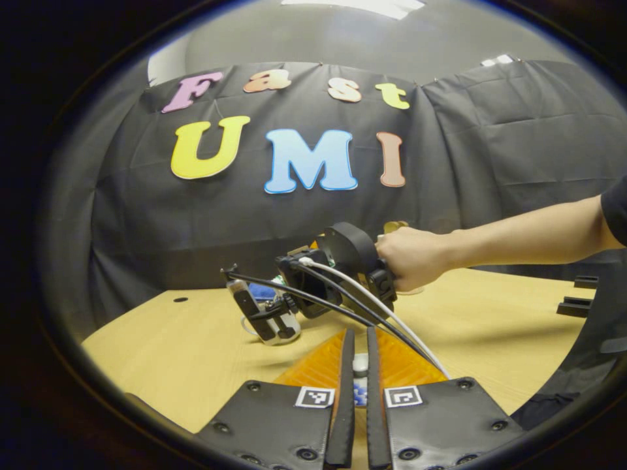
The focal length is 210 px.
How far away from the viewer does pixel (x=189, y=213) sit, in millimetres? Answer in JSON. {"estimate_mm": 743}
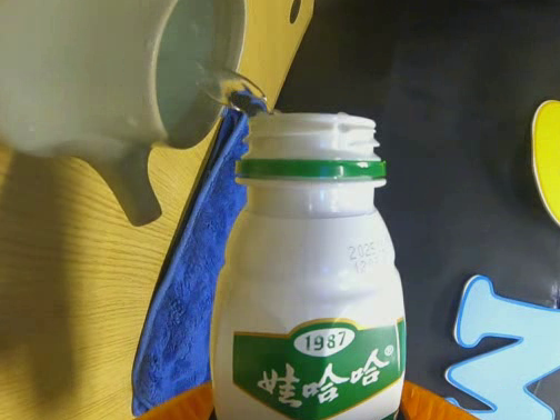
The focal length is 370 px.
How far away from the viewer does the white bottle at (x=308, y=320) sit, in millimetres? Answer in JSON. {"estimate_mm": 72}
